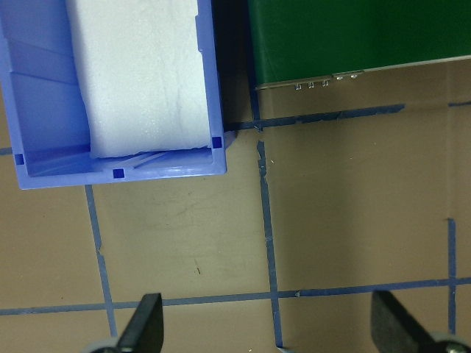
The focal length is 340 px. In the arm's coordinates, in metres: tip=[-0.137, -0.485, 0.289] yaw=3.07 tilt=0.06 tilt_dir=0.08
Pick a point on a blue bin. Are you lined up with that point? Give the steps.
Blue bin: at (46, 115)
Spot straight below the gripper: (260, 193)
Gap right in the image ≈ -0.223 m
Gap up in the image ≈ 0.102 m
Image right, in the arm's axes = (cos(yaw), sin(yaw)) = (cos(3.07), sin(3.07)) = (-0.997, 0.072)
Image up, in the arm's axes = (-sin(yaw), cos(yaw)) = (-0.072, -0.997)
Move = gap right · image right + gap up · image up = -0.223 · (-0.997, 0.072) + 0.102 · (-0.072, -0.997) = (0.215, -0.118) m
Target = tip + move = (-0.137, -0.485) + (0.215, -0.118) = (0.078, -0.603) m
Length of the move = √(0.215² + (-0.118)²) = 0.245 m
Lined up (within 0.02 m)? 0.245 ≥ 0.02, so no
